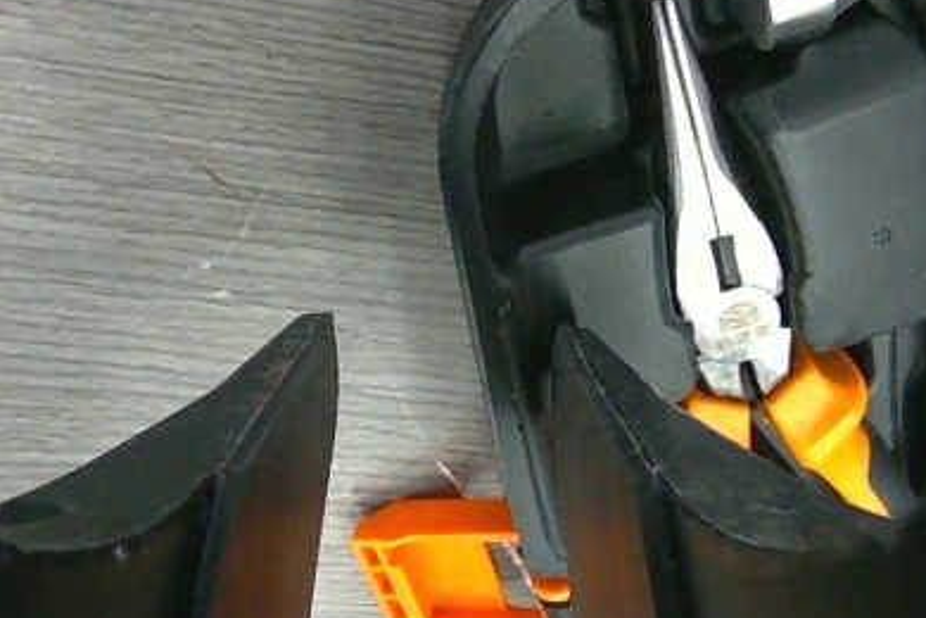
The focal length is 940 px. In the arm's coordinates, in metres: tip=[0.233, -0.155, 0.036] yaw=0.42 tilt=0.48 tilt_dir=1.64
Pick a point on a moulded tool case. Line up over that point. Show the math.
Moulded tool case: at (858, 184)
Going straight down, the gripper lands at: (417, 268)
Error right in the image ≈ 0.066 m
Error up in the image ≈ 0.024 m
Image right, in the arm's axes = (cos(yaw), sin(yaw)) = (cos(0.42), sin(0.42)) = (0.913, 0.408)
Image up, in the arm's axes = (-sin(yaw), cos(yaw)) = (-0.408, 0.913)
Move = error right · image right + error up · image up = 0.066 · (0.913, 0.408) + 0.024 · (-0.408, 0.913) = (0.050, 0.049) m
Target = tip + move = (0.233, -0.155) + (0.050, 0.049) = (0.283, -0.106) m
Distance to move = √(0.050² + 0.049²) = 0.070 m
Lined up before moving (within 0.02 m)? 0.070 ≥ 0.02, so no
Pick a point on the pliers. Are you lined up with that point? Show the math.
Pliers: at (768, 386)
Going straight down, the gripper lands at: (417, 268)
Error right in the image ≈ 0.060 m
Error up in the image ≈ -0.016 m
Image right, in the arm's axes = (cos(yaw), sin(yaw)) = (cos(0.42), sin(0.42)) = (0.913, 0.408)
Image up, in the arm's axes = (-sin(yaw), cos(yaw)) = (-0.408, 0.913)
Move = error right · image right + error up · image up = 0.060 · (0.913, 0.408) + (-0.016) · (-0.408, 0.913) = (0.061, 0.010) m
Target = tip + move = (0.233, -0.155) + (0.061, 0.010) = (0.294, -0.145) m
Distance to move = √(0.061² + 0.010²) = 0.062 m
Lined up (within 0.02 m)? 0.062 ≥ 0.02, so no
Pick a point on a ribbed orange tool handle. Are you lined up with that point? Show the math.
Ribbed orange tool handle: at (423, 550)
Going straight down, the gripper lands at: (417, 268)
Error right in the image ≈ 0.000 m
Error up in the image ≈ -0.066 m
Image right, in the arm's axes = (cos(yaw), sin(yaw)) = (cos(0.42), sin(0.42)) = (0.913, 0.408)
Image up, in the arm's axes = (-sin(yaw), cos(yaw)) = (-0.408, 0.913)
Move = error right · image right + error up · image up = 0.000 · (0.913, 0.408) + (-0.066) · (-0.408, 0.913) = (0.027, -0.060) m
Target = tip + move = (0.233, -0.155) + (0.027, -0.060) = (0.260, -0.215) m
Distance to move = √(0.027² + (-0.060)²) = 0.066 m
Lined up (within 0.02 m)? 0.066 ≥ 0.02, so no
